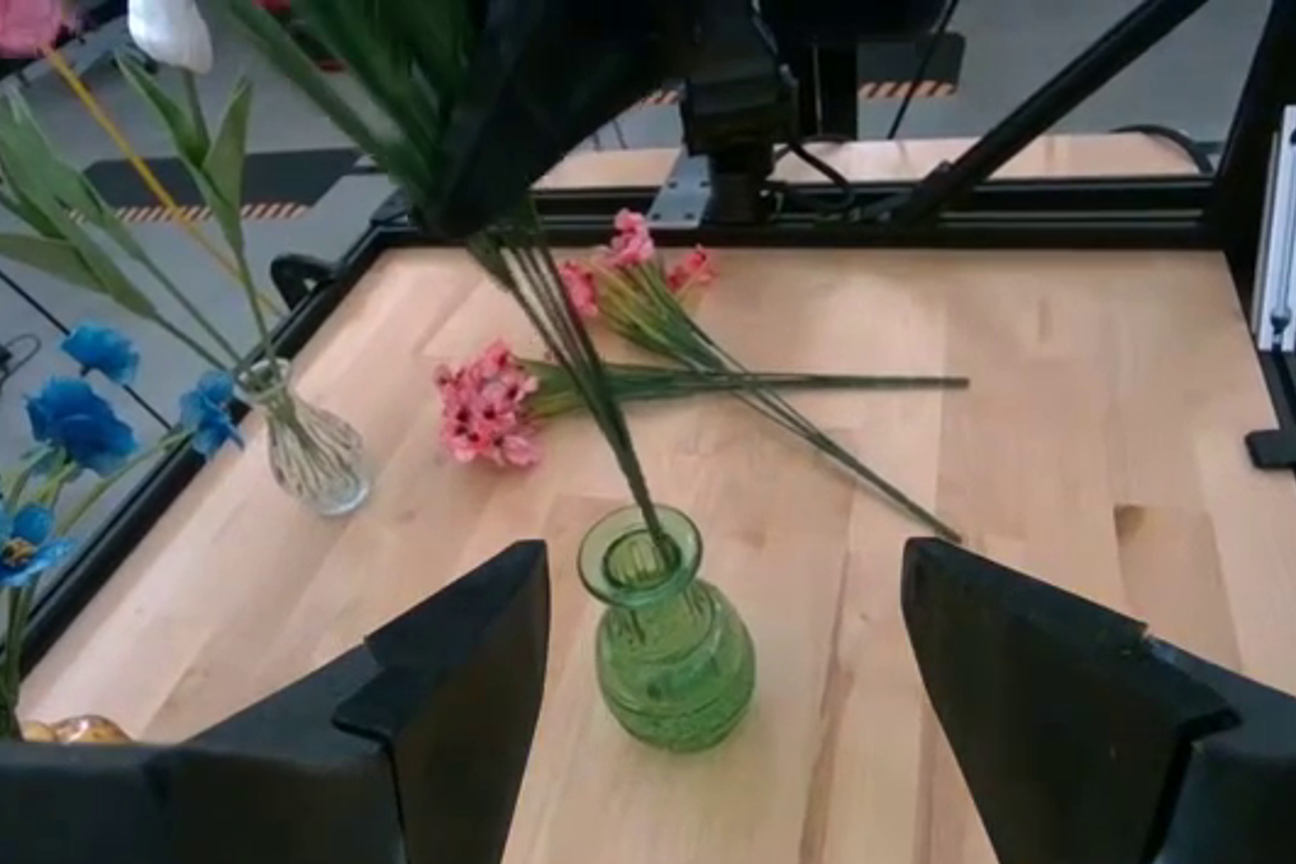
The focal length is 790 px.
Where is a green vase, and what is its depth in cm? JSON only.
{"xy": [677, 650], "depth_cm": 33.6}
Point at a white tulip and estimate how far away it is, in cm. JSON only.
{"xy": [184, 45], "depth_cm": 35.1}
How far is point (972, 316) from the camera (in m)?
0.581
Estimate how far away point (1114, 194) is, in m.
0.627
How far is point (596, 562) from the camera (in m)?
0.319
